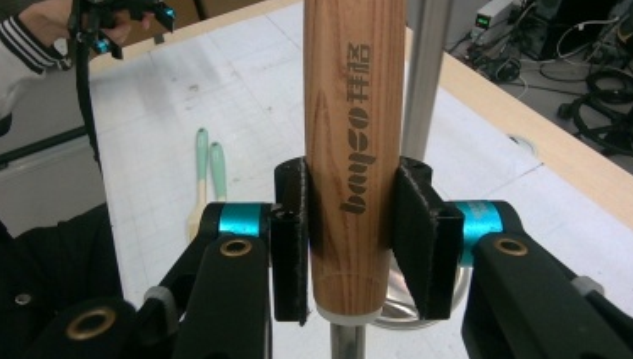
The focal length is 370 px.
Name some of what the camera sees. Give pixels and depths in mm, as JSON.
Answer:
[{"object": "tall pole", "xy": [430, 56], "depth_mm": 206}]

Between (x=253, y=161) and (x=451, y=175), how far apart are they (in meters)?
0.258

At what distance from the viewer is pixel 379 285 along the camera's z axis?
10.2 centimetres

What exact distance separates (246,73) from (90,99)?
298 millimetres

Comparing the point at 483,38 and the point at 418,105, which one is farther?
the point at 483,38

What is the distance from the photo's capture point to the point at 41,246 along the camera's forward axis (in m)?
0.591

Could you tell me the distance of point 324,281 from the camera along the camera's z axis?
0.102 metres

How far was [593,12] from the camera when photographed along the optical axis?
1474 millimetres

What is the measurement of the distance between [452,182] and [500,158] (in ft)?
0.243

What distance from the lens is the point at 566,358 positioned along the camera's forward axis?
0.046 m

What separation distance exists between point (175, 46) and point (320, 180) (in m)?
0.741

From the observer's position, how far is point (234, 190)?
473 millimetres

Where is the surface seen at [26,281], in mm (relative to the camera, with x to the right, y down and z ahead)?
(-388, 137, 484)

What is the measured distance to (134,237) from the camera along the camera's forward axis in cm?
44.0

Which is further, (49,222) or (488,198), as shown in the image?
(49,222)

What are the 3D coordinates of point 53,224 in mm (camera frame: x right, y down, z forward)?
(-929, 158, 1277)

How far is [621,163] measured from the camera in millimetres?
1204

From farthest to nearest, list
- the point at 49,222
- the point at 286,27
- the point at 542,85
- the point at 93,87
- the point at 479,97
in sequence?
the point at 542,85 > the point at 49,222 > the point at 286,27 > the point at 93,87 > the point at 479,97
